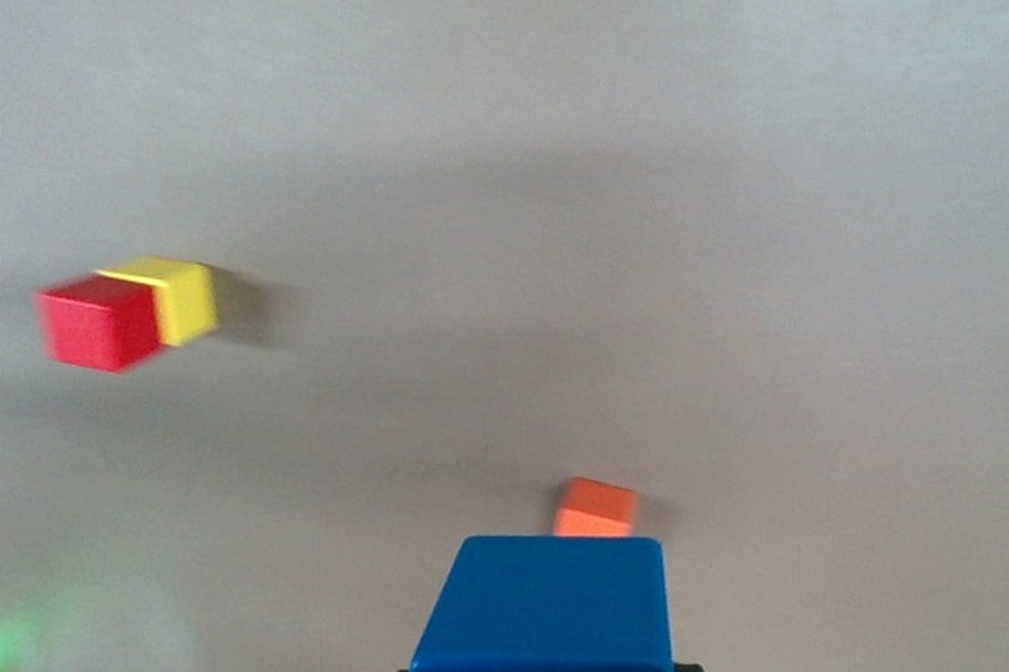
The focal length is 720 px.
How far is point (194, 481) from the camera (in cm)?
63.5
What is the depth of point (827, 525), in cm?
55.2
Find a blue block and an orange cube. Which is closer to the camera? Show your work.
Blue block: pixel (542, 665), depth ≈ 12.8 cm
Orange cube: pixel (596, 509), depth ≈ 53.5 cm
Compare the depths: 12.8 < 53.5
Answer: blue block
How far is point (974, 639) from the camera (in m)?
0.575
